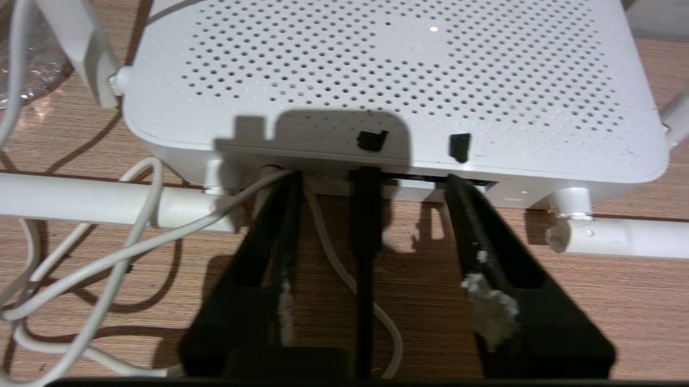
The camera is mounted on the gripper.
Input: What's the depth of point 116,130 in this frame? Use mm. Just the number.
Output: 152
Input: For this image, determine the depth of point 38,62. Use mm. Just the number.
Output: 154
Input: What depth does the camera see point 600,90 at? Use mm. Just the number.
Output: 134
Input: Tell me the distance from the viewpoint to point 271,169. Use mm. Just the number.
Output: 123
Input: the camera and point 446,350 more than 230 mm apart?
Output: no
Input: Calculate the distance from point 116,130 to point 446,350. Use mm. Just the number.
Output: 165
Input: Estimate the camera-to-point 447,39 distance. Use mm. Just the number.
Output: 135
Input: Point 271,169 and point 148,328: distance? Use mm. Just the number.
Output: 72
